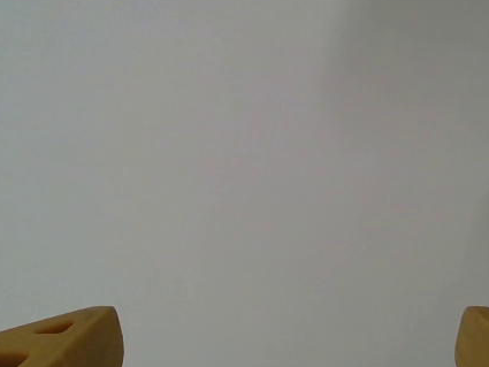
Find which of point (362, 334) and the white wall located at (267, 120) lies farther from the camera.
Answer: Point (362, 334)
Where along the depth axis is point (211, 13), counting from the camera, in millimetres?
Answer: 226 mm
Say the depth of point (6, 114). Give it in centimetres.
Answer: 27.6 cm
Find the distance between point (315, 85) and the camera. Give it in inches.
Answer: 10.0 in
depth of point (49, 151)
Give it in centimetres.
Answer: 29.6 cm
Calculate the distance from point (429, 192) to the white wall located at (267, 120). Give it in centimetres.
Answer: 13.1 cm
